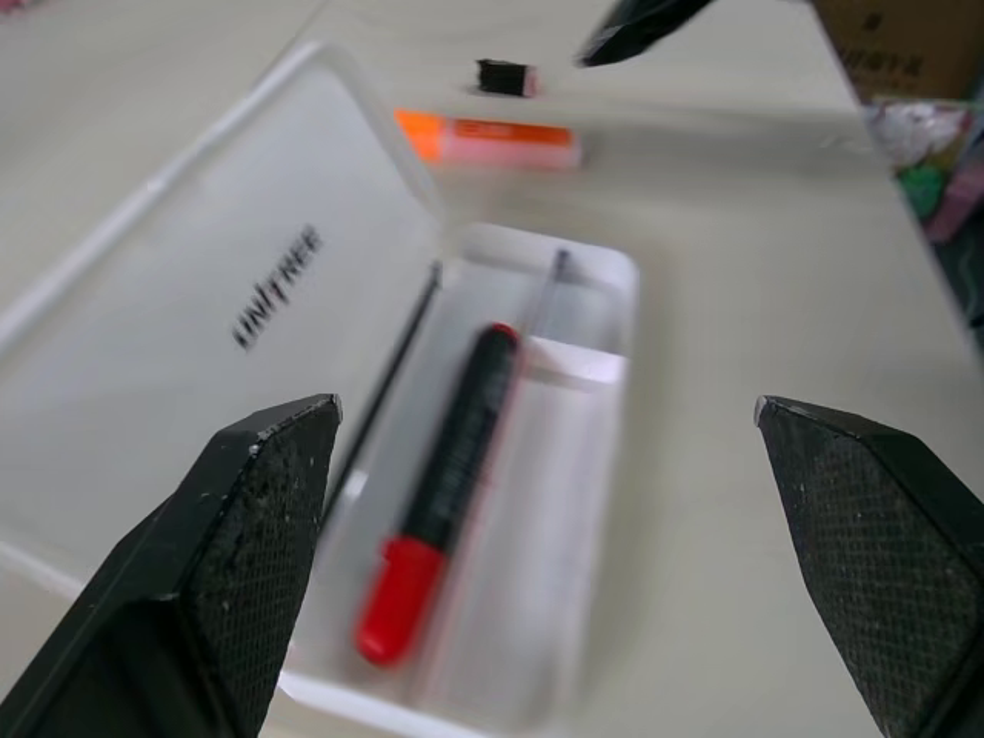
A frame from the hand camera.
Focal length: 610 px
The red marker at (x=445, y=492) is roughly 17 millimetres across.
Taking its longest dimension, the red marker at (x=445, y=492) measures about 122 millimetres.
